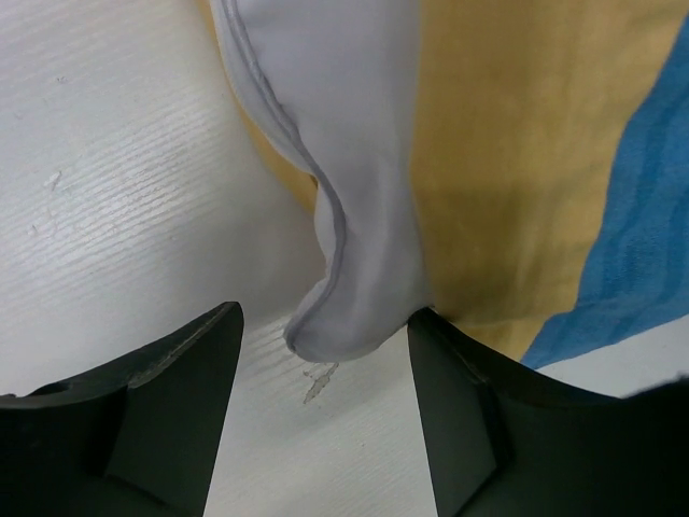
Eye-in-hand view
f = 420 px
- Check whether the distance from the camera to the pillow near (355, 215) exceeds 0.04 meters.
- yes
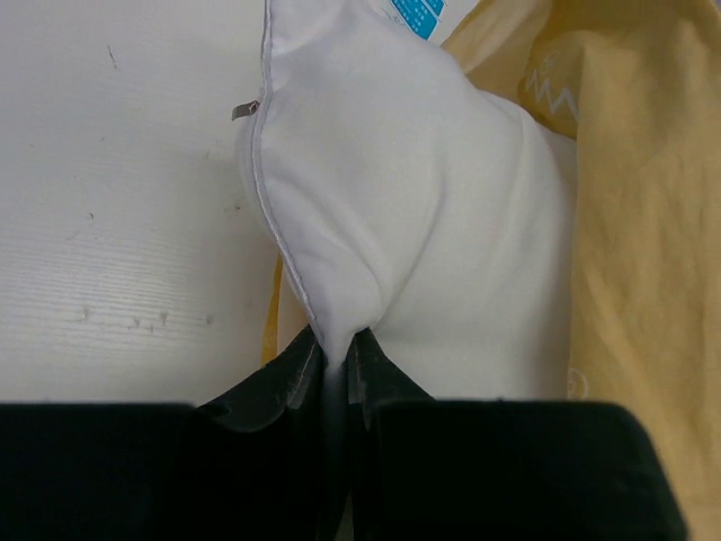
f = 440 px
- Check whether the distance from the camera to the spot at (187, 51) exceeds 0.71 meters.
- no
